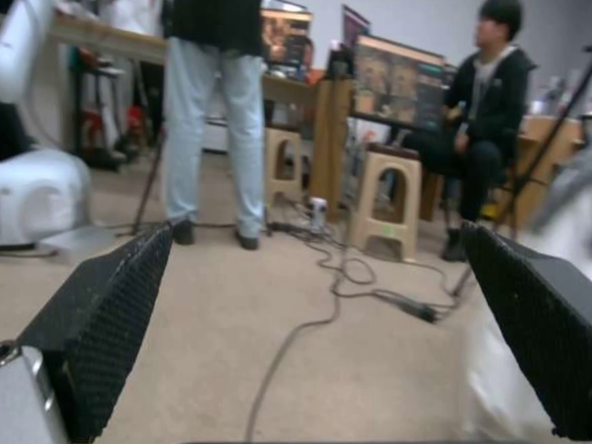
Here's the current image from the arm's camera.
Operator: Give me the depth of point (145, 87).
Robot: 3.412 m
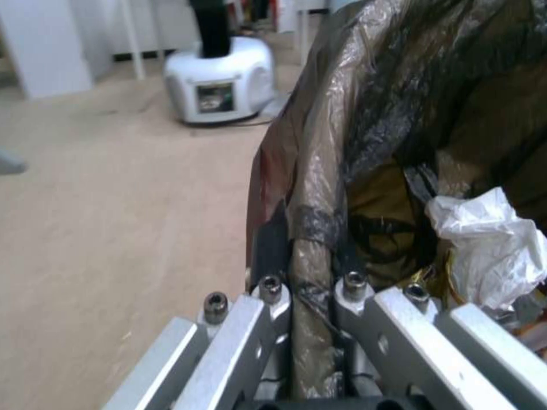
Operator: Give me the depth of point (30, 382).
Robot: 0.505 m
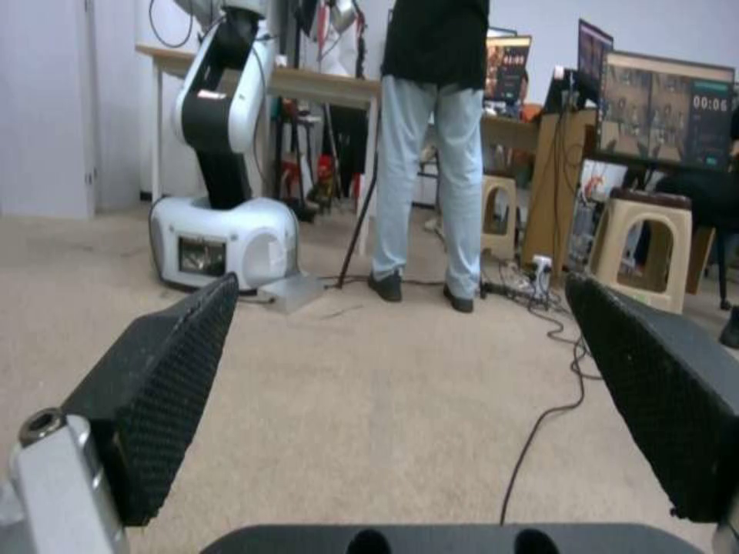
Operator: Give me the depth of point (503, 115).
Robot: 2.643 m
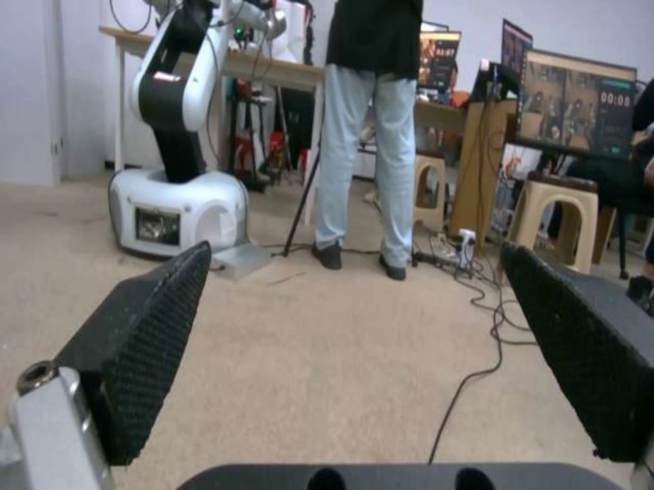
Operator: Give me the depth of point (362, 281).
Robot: 1.398 m
